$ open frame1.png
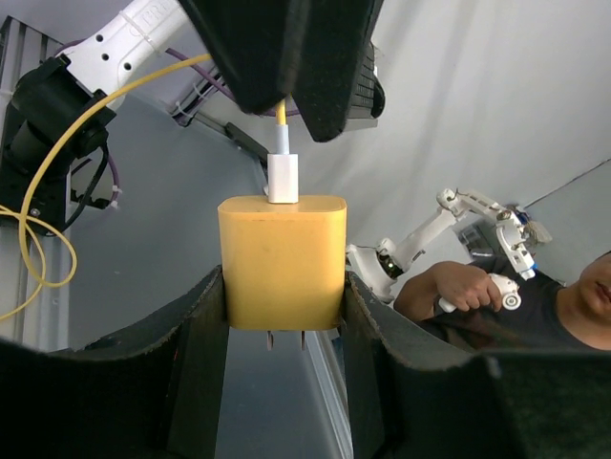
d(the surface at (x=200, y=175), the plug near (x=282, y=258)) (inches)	25.7
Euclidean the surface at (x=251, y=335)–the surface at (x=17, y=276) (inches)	12.8
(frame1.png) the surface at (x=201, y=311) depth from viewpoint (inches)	3.9
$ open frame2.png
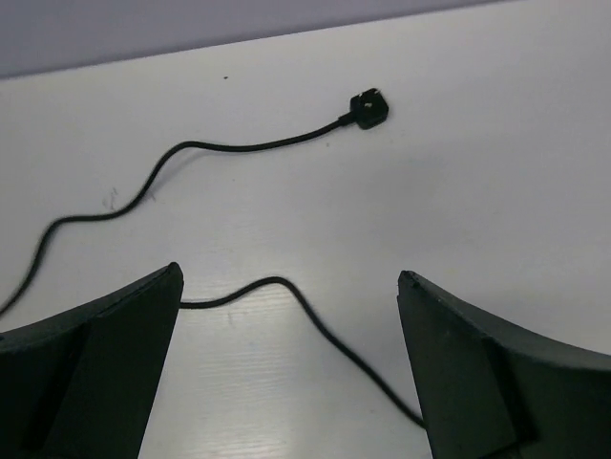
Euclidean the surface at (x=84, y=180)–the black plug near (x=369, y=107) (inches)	12.7
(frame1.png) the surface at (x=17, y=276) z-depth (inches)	15.1
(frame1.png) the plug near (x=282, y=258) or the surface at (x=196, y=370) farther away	plug near (x=282, y=258)
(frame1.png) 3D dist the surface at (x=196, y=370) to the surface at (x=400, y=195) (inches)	61.2
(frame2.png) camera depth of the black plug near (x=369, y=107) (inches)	15.3
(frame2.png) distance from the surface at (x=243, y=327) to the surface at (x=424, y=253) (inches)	7.7
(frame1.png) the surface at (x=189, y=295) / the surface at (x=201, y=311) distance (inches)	0.5
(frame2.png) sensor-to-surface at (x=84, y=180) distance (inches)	16.3
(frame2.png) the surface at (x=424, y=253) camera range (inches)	14.8
